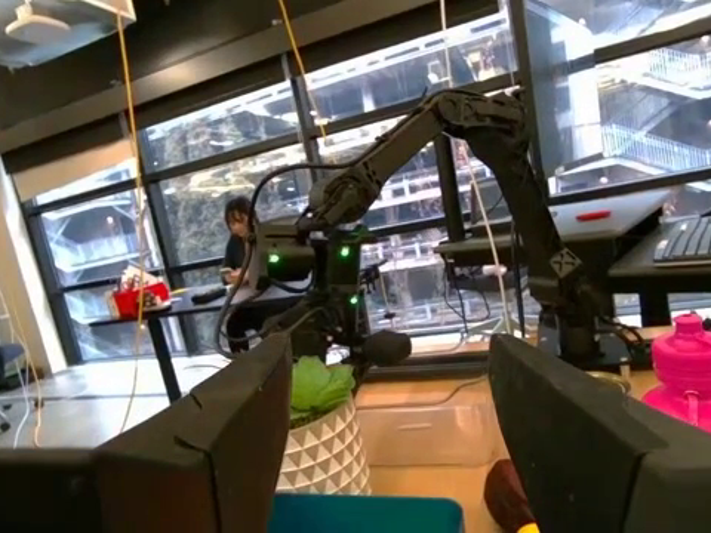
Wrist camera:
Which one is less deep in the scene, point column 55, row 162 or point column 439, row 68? Point column 439, row 68.
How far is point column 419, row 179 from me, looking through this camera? 2.90 m.
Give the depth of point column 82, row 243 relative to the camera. 3.83 m.
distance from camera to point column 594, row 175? 2.67 m.
